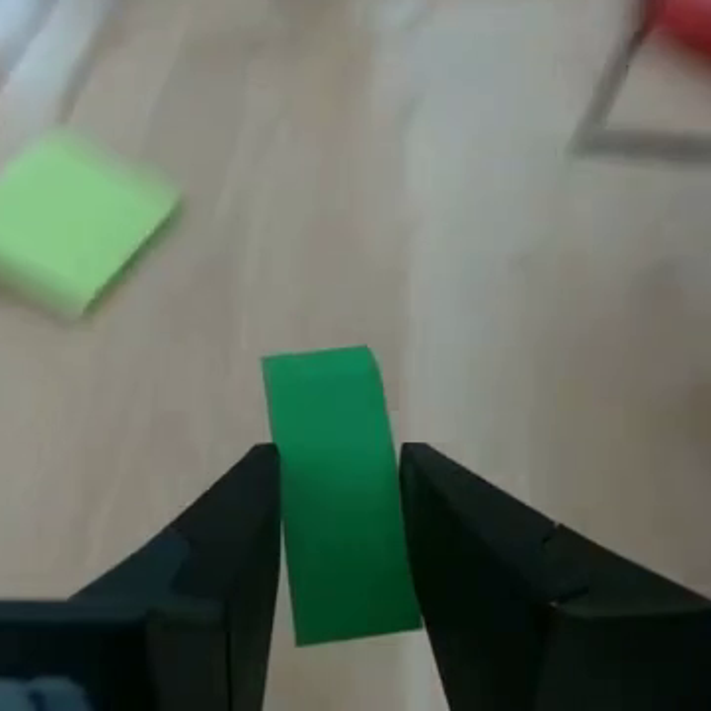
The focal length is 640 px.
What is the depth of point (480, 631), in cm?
7.3
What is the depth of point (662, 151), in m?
0.34
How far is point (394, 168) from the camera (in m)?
0.33
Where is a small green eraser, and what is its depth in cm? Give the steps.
Location: (334, 490)
Edge pixels: (319, 351), (358, 636)
Size in the image = sqrt((358 - 319)^2 + (636 - 351)^2) = 288 px
Physical size: about 4.7 cm
Distance from the camera = focal length * physical size / size in the image = 640 * 4.7 / 288 = 10.4 cm
